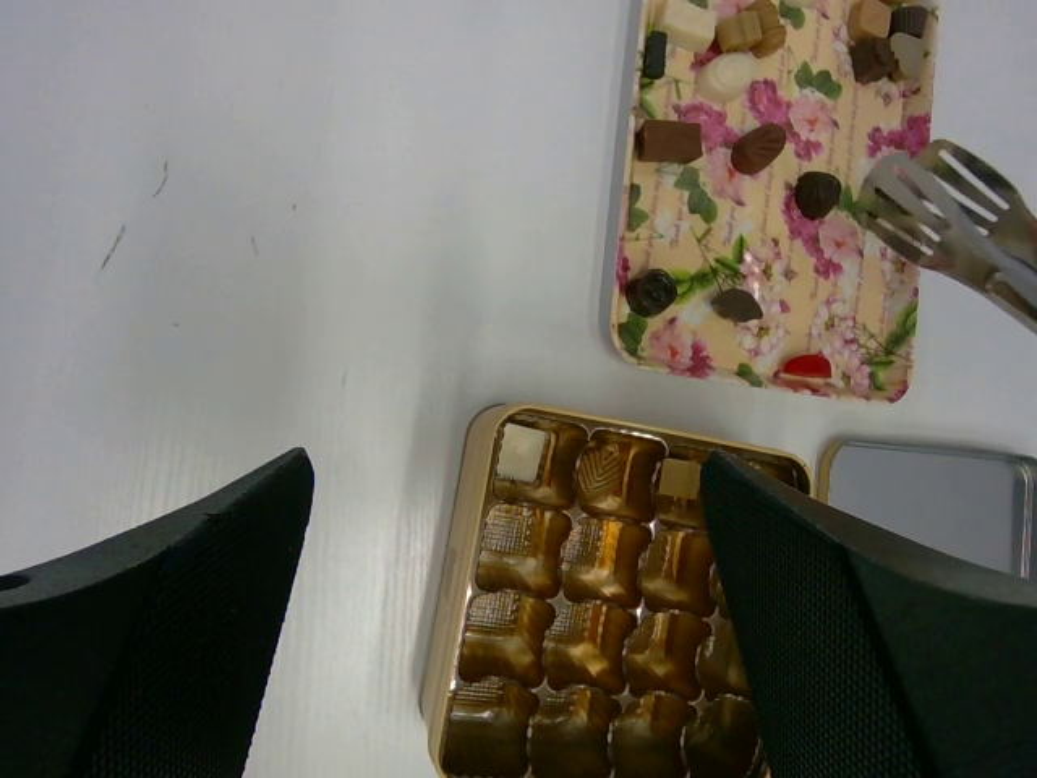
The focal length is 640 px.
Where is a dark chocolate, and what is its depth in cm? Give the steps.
Location: (653, 290)
Endpoints: (629, 306), (675, 281)
Size in pixels = √((675 - 629)² + (306 - 281)²) = 52 px
True size ≈ 2.9 cm
Distance = focal length · true size / size in pixels = 640 · 2.9 / 52 = 35.7 cm
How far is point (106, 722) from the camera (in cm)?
7.4
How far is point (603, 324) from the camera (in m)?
0.37
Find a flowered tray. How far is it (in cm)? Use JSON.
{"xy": [836, 295], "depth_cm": 40.8}
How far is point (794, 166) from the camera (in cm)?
40.2
